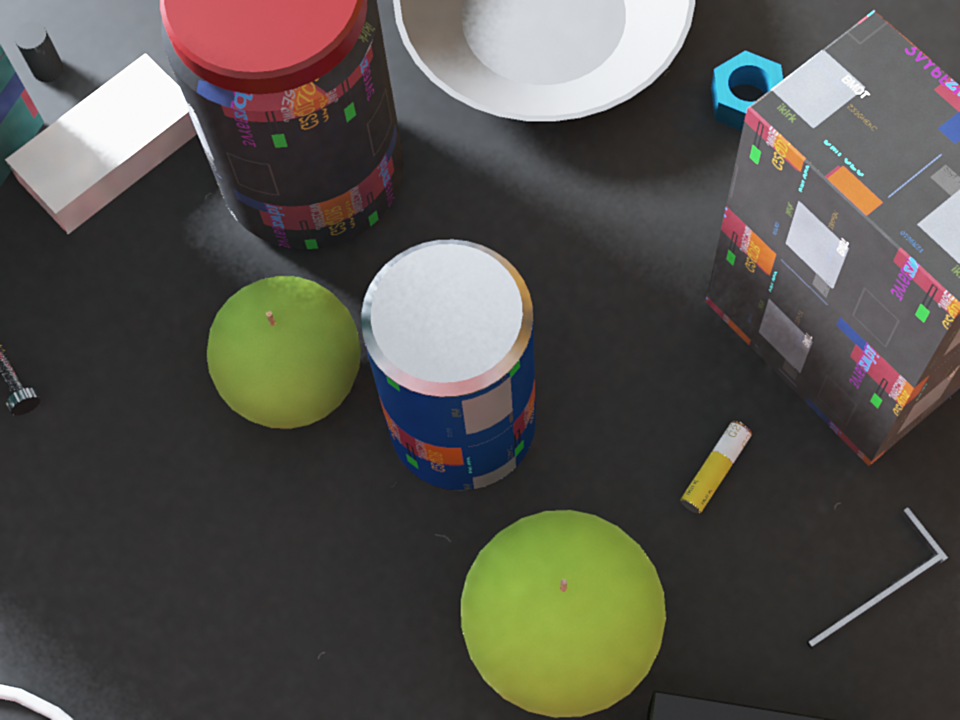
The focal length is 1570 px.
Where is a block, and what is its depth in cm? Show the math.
Location: (104, 144)
Edges: (77, 105), (135, 181)
Apparent span = √((135 − 77)² + (181 − 105)²) = 96 px
Physical span ≈ 4.6 cm
Depth = focal length × physical span ÷ apparent span = 1570 × 4.6 ÷ 96 = 75.2 cm
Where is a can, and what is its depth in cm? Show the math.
Location: (453, 362)
Edges: (371, 367), (533, 363)
Apparent span = √((533 − 371)² + (367 − 363)²) = 162 px
Physical span ≈ 6.4 cm
Depth = focal length × physical span ÷ apparent span = 1570 × 6.4 ÷ 162 = 62.0 cm
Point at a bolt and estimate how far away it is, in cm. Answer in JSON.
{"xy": [19, 395], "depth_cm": 70.8}
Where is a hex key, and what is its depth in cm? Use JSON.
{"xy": [890, 588], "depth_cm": 66.8}
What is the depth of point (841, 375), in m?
0.655
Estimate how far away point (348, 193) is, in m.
0.705
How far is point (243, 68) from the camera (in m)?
0.612
